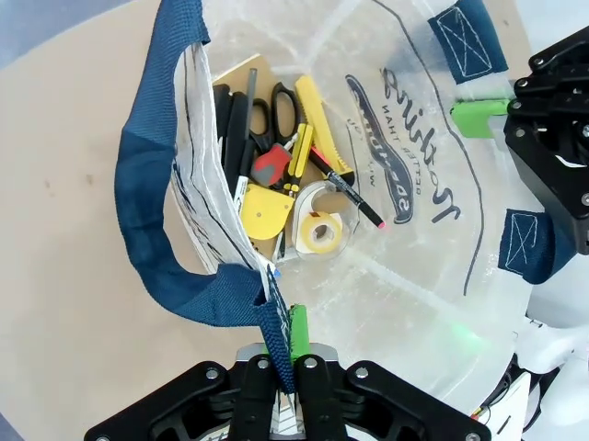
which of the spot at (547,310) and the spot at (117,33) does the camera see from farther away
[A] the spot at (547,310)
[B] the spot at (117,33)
[A] the spot at (547,310)
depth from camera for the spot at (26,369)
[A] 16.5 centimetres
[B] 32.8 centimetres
[B] 32.8 centimetres
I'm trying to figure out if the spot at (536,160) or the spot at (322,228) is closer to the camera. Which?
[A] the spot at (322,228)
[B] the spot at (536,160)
[B] the spot at (536,160)
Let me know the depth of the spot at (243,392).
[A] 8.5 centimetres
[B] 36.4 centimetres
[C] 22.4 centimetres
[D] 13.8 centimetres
[A] 8.5 centimetres
